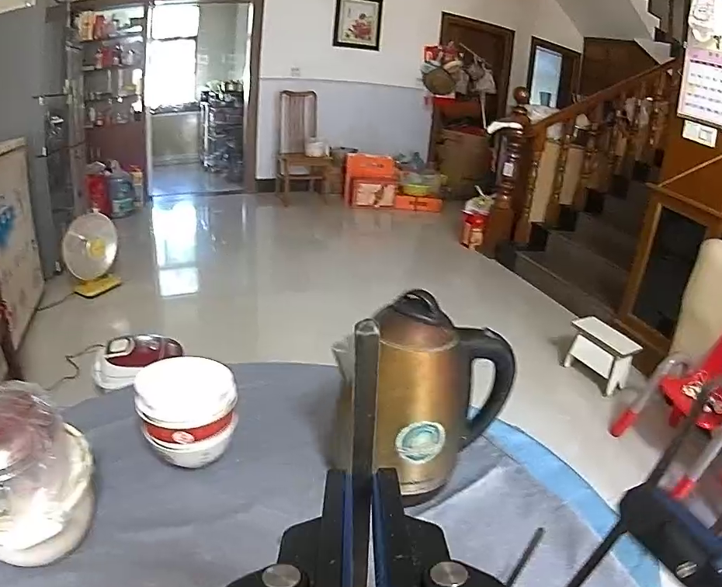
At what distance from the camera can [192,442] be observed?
0.484 m

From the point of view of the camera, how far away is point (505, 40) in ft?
15.634

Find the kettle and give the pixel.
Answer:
(432, 403)

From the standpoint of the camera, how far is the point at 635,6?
12.597 ft

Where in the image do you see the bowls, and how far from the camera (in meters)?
(185,411), 0.483 meters

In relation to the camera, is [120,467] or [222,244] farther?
[222,244]

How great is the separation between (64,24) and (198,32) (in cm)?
180.4

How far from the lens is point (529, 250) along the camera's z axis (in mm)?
3170

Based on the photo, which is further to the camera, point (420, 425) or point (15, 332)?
point (15, 332)

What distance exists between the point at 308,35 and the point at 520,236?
109.55 inches

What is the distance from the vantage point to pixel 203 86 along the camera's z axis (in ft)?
13.873

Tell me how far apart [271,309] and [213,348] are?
1.461 feet

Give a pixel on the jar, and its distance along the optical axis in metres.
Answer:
(13, 457), 0.324 metres

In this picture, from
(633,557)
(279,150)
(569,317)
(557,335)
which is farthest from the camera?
(279,150)

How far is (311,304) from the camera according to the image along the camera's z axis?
2443 mm

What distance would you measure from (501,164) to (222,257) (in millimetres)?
1986

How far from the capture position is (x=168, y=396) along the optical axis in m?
0.490

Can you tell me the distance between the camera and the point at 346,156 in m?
4.397

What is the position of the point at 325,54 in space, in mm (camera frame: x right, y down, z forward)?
(-329, -2355, 4262)

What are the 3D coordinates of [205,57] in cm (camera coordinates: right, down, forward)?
(-148.0, -235.0, 409.8)
